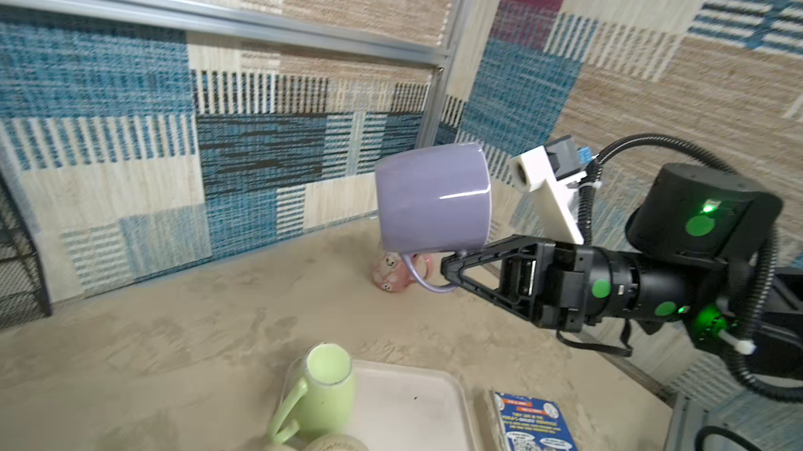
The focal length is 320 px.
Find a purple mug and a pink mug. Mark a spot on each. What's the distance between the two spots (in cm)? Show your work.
Purple mug: pixel (433, 199), depth: about 25.1 cm
Pink mug: pixel (393, 273), depth: about 62.7 cm
Difference across the image: about 7.6 cm
Depth difference = 62.7 - 25.1 = 37.6 cm
Distance = sqrt(difference across the image^2 + depth difference^2) = sqrt(7.6^2 + 37.6^2) = 38.4 cm
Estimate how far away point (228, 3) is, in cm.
45.3
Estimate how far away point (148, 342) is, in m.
0.47
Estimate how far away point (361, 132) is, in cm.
74.5
